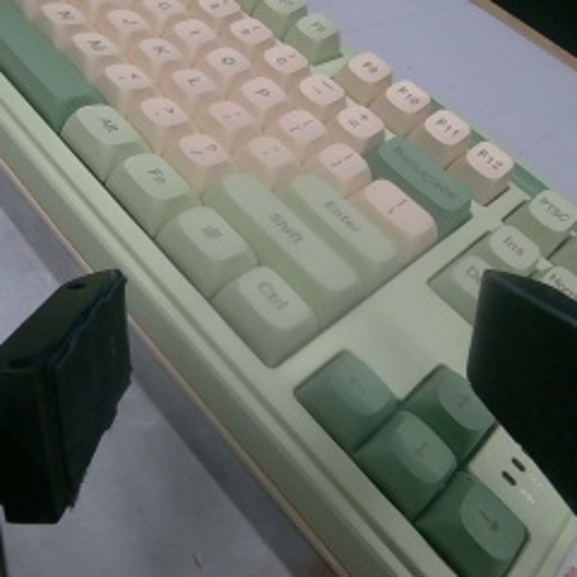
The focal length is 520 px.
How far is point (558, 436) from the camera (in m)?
0.074
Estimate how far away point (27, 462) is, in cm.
6.7
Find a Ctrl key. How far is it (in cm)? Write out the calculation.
Position in the image: (258, 304)
Opposite edges: (236, 279), (298, 346)
Size in pixels = sqrt((298 - 236)**2 + (346 - 279)**2) = 91 px
Real size ~ 2.2 cm
Depth = focal length * real size / size in pixels = 520 * 2.2 / 91 = 12.6 cm
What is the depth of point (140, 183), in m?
0.139
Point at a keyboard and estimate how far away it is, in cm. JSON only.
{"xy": [236, 162], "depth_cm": 15.9}
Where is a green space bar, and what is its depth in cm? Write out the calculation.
Position in the image: (44, 78)
Opposite edges: (0, 71), (42, 34)
Size in pixels = sqrt((42 - 0)**2 + (71 - 34)**2) = 56 px
Real size ~ 1.8 cm
Depth = focal length * real size / size in pixels = 520 * 1.8 / 56 = 16.7 cm
